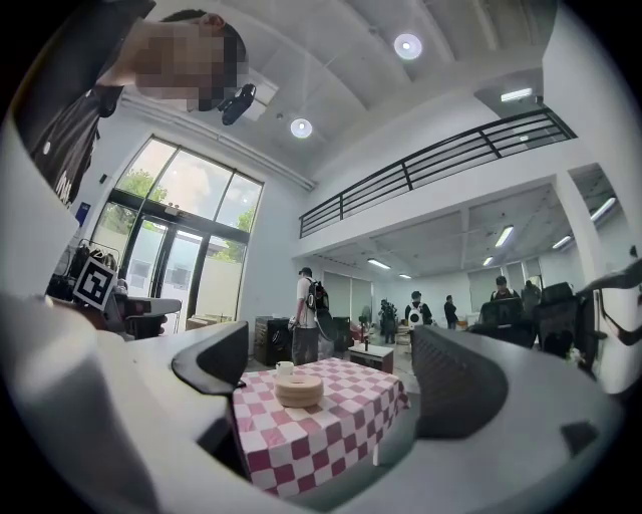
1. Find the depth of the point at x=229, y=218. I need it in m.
Around 3.27 m.
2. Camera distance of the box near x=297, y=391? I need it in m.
Around 0.46 m.
